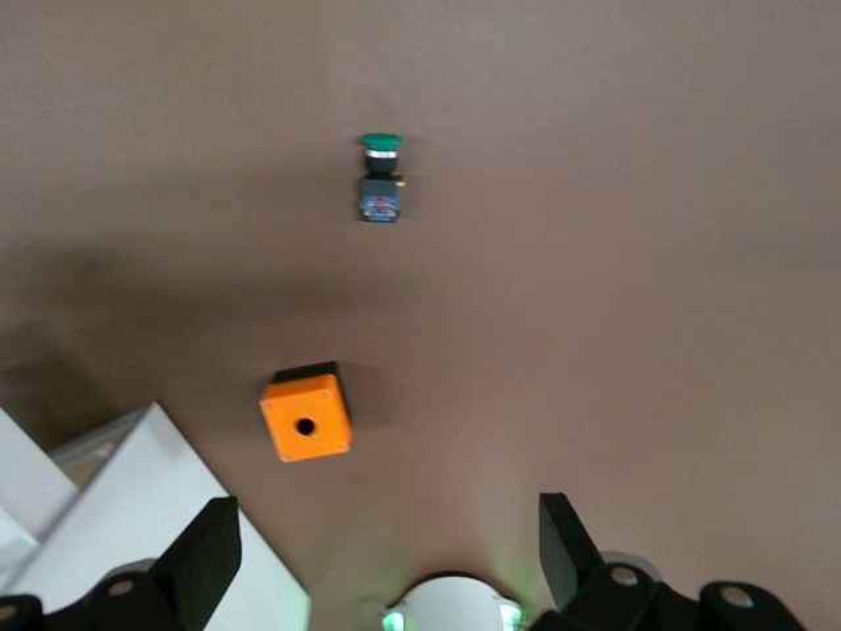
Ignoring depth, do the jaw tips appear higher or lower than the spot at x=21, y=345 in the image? In the image, the jaw tips appear lower than the spot at x=21, y=345.
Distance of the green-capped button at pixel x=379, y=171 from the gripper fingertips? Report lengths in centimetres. Something like 36.6 cm.
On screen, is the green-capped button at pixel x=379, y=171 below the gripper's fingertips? No.
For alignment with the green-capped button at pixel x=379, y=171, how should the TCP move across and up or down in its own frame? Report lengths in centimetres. Move the gripper 2.7 cm to the left and 15.8 cm up.
